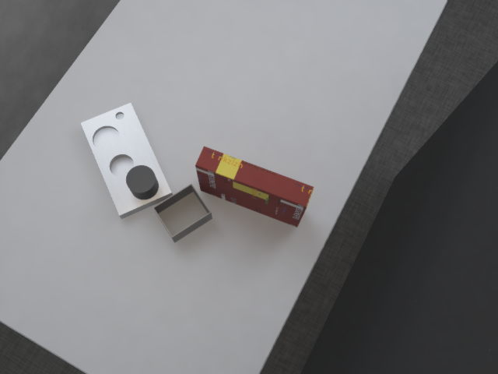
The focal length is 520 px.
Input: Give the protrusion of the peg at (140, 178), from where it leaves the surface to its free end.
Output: 38mm
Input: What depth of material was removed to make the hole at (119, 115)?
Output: 7mm
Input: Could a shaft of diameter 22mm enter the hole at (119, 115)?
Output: no
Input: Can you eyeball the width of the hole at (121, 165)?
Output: 40mm
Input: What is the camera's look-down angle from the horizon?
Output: 72°
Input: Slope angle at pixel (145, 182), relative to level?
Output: 0°
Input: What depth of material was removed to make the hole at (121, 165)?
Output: 14mm
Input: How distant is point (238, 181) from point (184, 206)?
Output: 148mm
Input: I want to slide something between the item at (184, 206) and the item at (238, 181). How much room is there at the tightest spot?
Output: 10mm
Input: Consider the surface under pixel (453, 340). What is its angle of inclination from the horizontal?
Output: 90°
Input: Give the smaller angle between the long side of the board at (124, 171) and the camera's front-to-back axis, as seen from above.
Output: 30°
